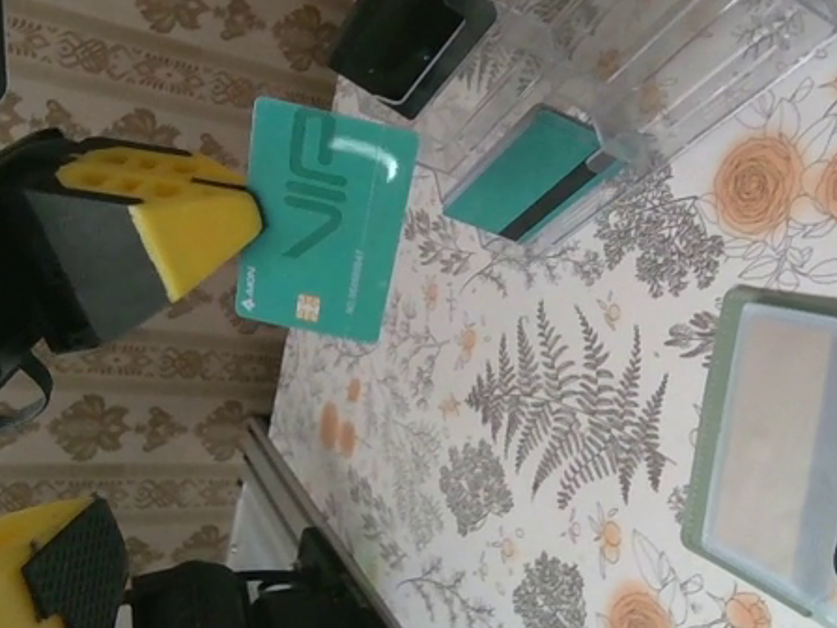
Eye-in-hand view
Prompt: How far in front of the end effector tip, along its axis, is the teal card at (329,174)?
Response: 16.4 centimetres.

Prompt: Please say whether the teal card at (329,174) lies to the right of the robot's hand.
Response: No.

